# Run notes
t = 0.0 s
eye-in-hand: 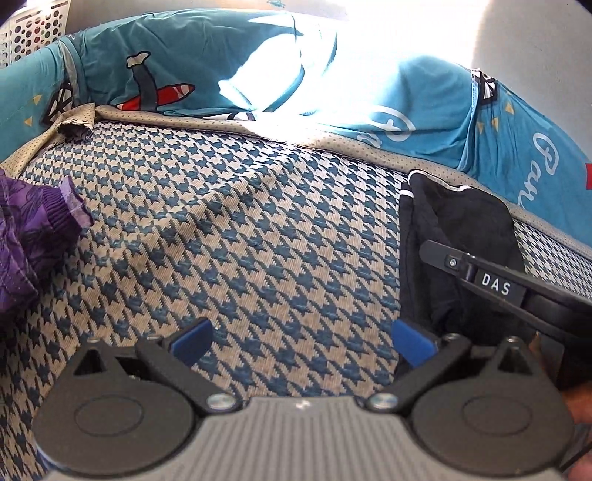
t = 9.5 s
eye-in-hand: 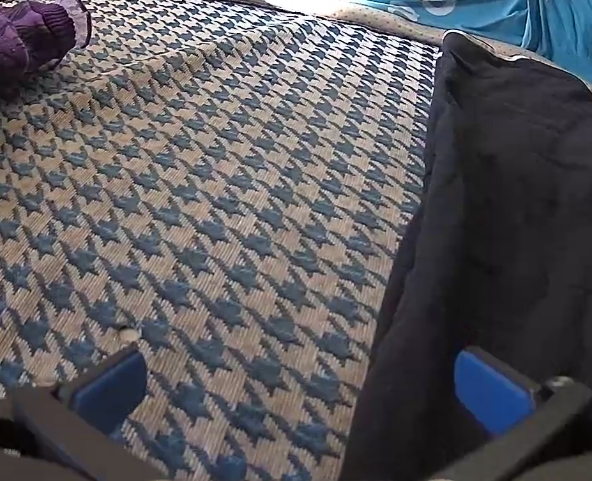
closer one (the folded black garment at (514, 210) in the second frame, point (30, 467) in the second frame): Point (30, 467) in the second frame
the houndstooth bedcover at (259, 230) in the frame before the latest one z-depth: 24.4 centimetres
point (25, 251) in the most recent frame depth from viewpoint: 20.2 centimetres
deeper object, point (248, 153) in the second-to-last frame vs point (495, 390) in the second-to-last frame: Point (248, 153) in the second-to-last frame
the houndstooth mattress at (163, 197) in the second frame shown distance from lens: 24.7 centimetres
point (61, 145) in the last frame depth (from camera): 26.5 centimetres
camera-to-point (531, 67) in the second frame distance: 41.5 centimetres
